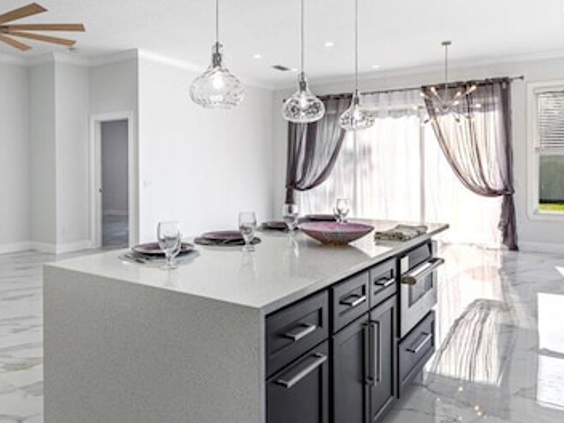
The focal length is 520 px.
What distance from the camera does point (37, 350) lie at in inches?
132

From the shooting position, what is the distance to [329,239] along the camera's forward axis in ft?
8.33

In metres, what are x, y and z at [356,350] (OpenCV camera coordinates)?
(0.29, 0.54, 2.05)

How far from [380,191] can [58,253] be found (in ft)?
16.8

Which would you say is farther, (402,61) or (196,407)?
(402,61)

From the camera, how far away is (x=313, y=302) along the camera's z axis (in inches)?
66.9

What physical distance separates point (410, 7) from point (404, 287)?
3.63 m

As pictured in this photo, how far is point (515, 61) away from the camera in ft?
25.1

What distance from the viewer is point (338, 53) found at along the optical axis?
7.21 metres

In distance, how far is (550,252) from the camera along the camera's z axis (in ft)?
24.7

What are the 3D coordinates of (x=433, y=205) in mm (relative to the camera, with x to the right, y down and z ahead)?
(2343, -93, 8246)

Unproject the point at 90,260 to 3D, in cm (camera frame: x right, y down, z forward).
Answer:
(-77, 19, 202)

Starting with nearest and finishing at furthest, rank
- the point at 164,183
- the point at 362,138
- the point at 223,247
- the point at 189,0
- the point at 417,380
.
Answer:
the point at 223,247
the point at 417,380
the point at 189,0
the point at 164,183
the point at 362,138

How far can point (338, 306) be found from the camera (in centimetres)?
188

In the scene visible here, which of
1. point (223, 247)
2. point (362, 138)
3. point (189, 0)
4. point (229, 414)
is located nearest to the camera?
point (229, 414)

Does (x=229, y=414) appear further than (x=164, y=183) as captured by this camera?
No

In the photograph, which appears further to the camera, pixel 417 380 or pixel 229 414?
pixel 417 380

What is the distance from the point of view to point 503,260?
22.9ft

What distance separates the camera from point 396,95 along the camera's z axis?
334 inches

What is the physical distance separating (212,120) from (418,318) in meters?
6.06

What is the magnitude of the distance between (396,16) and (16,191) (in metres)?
5.70

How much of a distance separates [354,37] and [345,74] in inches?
101

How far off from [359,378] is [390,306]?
17.7 inches
